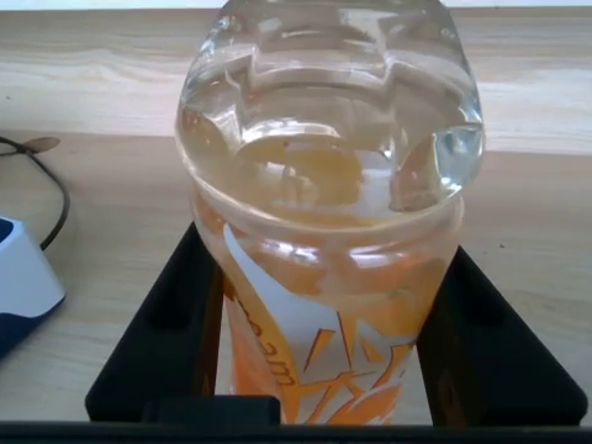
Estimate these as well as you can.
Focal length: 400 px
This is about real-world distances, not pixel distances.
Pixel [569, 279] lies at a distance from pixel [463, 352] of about 10.2 in.
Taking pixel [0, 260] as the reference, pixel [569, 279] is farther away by 2.3 in.
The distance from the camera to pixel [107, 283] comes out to 11.5 in.
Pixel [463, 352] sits 3.1 in from the camera.
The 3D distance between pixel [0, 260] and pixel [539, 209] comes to 15.5 in.
